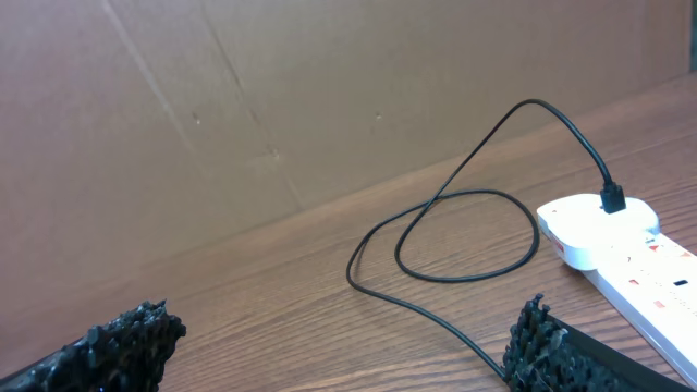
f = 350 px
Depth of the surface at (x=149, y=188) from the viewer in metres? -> 0.667 meters.
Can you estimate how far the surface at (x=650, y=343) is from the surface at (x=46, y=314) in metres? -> 1.005 meters.
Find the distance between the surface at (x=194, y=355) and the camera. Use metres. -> 0.418 meters.
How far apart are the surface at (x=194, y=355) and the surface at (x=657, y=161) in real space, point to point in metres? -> 0.575 meters.
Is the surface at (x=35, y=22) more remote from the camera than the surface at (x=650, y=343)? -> Yes.
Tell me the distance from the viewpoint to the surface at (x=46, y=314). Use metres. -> 0.752 meters.
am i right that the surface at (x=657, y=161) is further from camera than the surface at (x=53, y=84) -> No.
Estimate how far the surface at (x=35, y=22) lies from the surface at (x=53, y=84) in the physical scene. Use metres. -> 0.094 meters.
